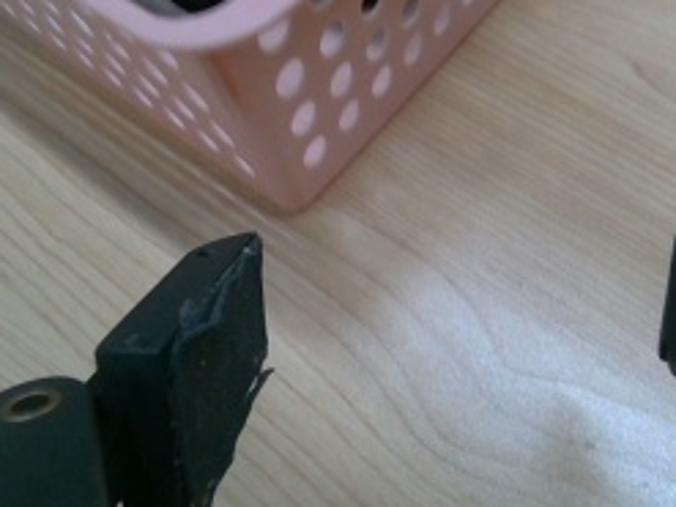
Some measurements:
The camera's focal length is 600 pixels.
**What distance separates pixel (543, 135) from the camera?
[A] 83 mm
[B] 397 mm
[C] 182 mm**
C

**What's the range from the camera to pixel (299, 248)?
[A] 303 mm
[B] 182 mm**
B

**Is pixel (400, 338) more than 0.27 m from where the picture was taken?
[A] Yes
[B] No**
B

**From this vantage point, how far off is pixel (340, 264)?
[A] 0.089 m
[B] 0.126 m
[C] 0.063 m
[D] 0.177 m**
D

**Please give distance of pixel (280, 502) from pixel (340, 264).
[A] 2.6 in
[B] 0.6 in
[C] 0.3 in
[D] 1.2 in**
A

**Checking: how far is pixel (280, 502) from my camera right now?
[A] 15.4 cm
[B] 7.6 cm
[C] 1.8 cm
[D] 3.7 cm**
A

